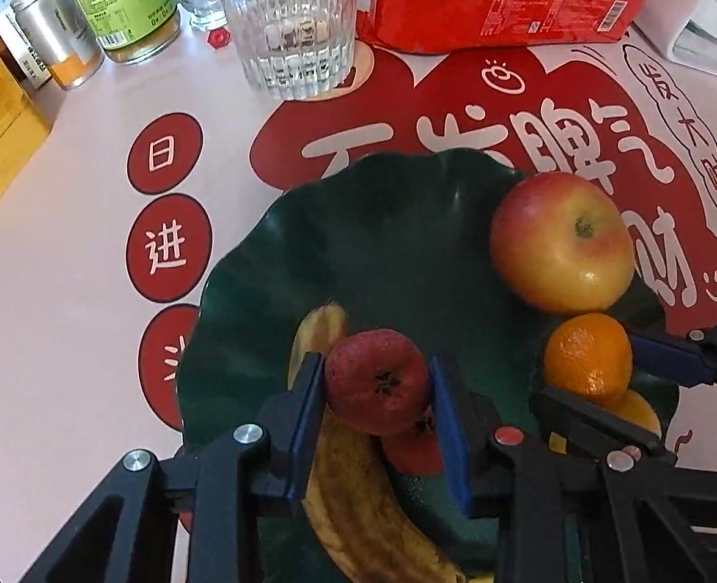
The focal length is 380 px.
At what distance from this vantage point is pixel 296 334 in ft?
0.489

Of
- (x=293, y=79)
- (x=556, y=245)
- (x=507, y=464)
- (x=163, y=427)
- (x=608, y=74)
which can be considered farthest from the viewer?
(x=608, y=74)

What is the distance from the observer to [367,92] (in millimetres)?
218

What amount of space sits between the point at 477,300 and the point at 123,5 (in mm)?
308

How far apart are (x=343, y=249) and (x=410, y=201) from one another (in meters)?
0.039

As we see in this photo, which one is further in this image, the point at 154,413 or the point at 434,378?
the point at 154,413

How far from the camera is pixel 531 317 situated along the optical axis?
0.555 ft

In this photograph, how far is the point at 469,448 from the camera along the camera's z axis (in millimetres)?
75

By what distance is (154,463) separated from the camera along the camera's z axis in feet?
0.222

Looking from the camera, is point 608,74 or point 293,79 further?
point 608,74

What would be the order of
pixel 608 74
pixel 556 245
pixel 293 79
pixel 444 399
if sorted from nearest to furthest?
1. pixel 444 399
2. pixel 556 245
3. pixel 293 79
4. pixel 608 74

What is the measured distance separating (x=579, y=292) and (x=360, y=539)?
0.414ft

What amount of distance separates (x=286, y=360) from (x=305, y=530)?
77mm

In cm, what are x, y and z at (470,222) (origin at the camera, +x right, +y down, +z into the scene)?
(5.4, -3.3, 17.4)

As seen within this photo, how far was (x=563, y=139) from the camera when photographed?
21.3 cm

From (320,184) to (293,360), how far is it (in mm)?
79

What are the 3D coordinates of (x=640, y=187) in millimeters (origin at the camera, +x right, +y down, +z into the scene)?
(201, -72, 206)

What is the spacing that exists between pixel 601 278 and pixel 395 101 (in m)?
0.163

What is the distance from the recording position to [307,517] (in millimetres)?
128

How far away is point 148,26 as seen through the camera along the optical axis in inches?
7.94

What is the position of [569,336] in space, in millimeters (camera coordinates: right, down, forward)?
(79, 18, 126)

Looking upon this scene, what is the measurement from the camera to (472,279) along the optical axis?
174mm

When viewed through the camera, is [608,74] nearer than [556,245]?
No
